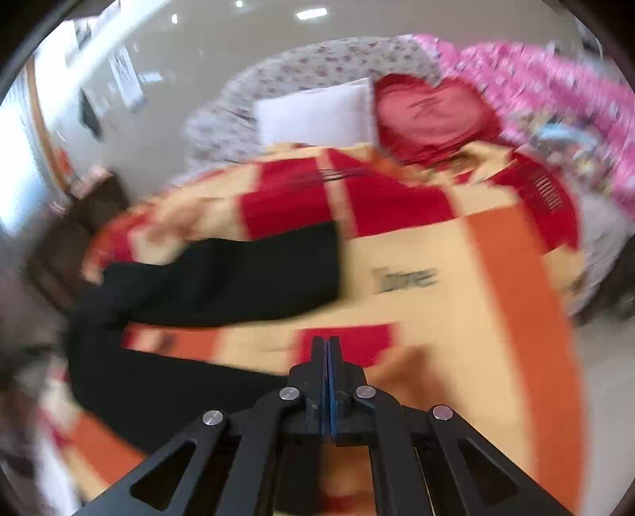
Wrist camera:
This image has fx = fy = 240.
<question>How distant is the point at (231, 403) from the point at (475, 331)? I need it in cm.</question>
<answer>20.2</answer>
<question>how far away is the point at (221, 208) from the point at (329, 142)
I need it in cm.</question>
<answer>48.0</answer>
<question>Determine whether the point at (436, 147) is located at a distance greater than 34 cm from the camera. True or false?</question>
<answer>true</answer>
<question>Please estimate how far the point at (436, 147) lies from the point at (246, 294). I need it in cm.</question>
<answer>64.1</answer>
